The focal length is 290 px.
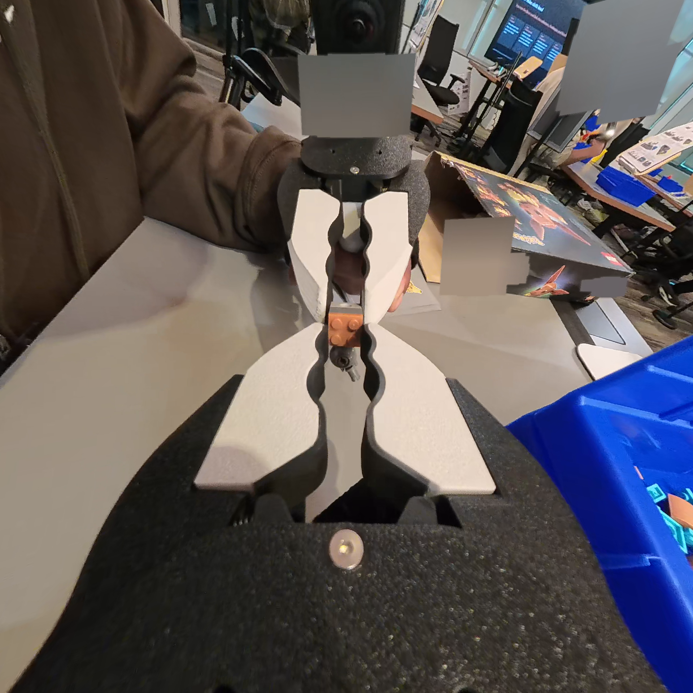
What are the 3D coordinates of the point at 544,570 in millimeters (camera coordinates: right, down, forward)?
(35, 39, 51)

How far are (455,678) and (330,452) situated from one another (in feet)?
0.600

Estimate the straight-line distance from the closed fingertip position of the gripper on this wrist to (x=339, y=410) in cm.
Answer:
11.2

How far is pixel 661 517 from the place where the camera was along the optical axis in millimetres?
109

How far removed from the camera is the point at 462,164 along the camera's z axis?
49.2 centimetres

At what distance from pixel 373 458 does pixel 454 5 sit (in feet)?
22.758

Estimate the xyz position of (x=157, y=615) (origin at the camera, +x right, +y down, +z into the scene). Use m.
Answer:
(-0.027, 0.039, 0.042)

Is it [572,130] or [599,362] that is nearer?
[599,362]

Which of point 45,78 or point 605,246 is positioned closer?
point 45,78

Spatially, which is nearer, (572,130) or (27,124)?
(27,124)

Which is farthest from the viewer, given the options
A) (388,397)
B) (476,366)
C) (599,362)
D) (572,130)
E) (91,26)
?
(572,130)

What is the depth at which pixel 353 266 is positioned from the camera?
22.3 cm

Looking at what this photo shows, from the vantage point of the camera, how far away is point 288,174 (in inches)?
7.32

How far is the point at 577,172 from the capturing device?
1960mm

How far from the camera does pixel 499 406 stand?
299mm

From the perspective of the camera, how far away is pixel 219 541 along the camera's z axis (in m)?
0.050

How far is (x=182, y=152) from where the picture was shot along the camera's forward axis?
266 millimetres

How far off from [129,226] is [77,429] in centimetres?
19.5

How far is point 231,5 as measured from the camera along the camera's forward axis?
171.9 cm

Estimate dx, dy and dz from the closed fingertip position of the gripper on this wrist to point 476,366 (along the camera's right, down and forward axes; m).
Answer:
(0.145, 0.031, 0.179)

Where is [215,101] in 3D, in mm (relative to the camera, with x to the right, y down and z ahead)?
(-133, -248, 294)

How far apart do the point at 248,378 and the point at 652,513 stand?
155 millimetres

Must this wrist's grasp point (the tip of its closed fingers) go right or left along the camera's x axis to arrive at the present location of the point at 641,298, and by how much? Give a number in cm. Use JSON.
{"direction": "right", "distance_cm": 308.2}

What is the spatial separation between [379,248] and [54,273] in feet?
0.756

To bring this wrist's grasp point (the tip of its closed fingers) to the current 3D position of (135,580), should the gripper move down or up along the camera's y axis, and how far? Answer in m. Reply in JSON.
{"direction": "down", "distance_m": 0.048}

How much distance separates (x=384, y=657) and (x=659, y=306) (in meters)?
4.482

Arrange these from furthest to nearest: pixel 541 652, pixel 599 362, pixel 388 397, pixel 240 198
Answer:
pixel 599 362 → pixel 240 198 → pixel 388 397 → pixel 541 652
